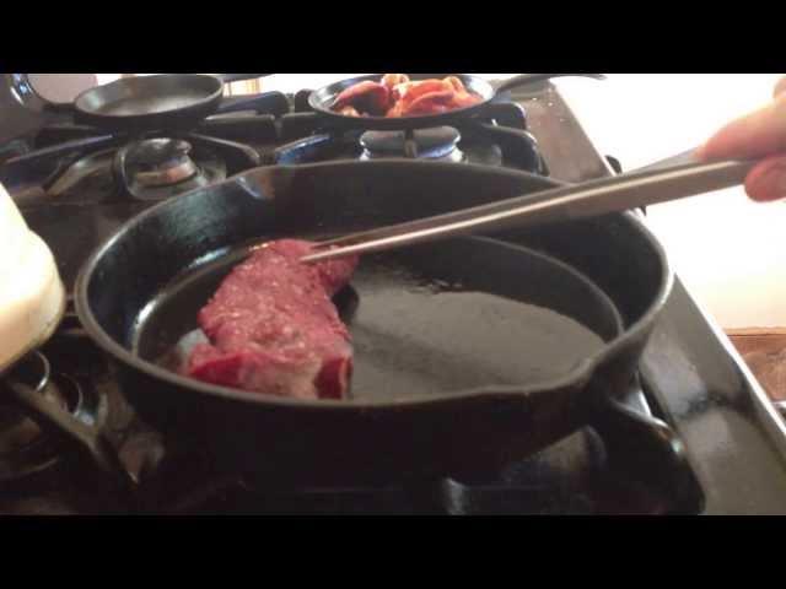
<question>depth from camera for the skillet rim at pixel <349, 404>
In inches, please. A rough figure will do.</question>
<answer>23 in</answer>
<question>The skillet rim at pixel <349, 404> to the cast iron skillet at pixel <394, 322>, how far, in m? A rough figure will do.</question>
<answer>0.21 m</answer>
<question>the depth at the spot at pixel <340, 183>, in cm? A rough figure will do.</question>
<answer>90 cm</answer>
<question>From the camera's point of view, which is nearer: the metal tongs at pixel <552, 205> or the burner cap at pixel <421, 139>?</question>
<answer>The metal tongs</answer>
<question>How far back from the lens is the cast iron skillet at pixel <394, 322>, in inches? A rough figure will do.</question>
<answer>31 in</answer>
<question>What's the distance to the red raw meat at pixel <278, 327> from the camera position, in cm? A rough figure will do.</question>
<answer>74 cm</answer>
